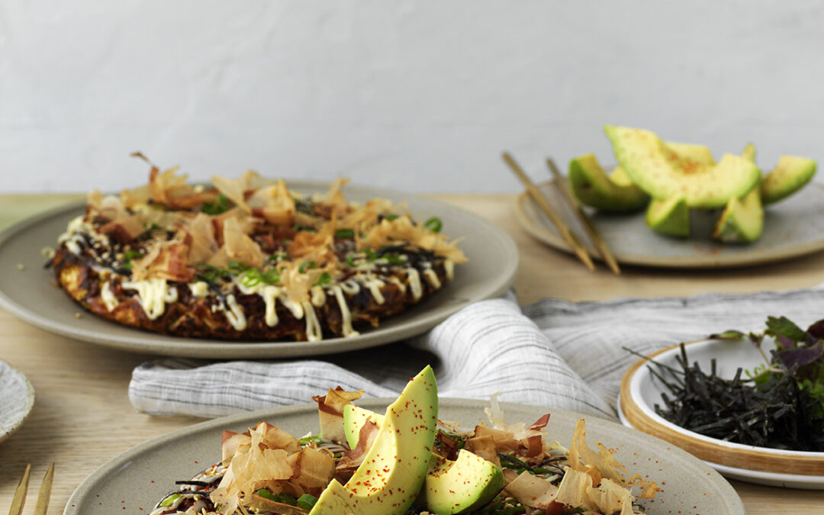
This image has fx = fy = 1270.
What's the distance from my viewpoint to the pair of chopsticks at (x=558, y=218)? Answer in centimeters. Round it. approximately 78 cm
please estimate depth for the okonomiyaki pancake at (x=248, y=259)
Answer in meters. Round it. approximately 0.63 m
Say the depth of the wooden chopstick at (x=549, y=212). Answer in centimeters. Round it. approximately 78 cm
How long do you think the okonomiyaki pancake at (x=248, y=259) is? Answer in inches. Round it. approximately 8 in
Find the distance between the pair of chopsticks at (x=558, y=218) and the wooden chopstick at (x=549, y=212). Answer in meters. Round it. approximately 0.01 m
